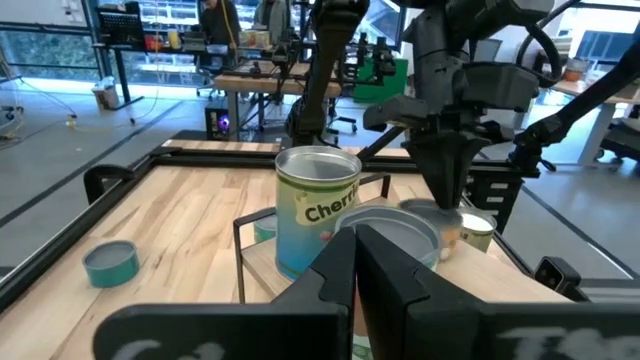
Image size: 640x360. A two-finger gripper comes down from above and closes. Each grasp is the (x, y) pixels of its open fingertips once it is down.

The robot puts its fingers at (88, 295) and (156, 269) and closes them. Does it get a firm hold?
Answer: No

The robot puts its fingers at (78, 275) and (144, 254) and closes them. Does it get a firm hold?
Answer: Yes

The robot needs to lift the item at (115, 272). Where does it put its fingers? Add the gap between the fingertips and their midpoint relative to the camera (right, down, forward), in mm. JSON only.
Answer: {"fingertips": [[78, 279], [146, 257]], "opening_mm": 86, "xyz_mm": [-304, 123, 468]}

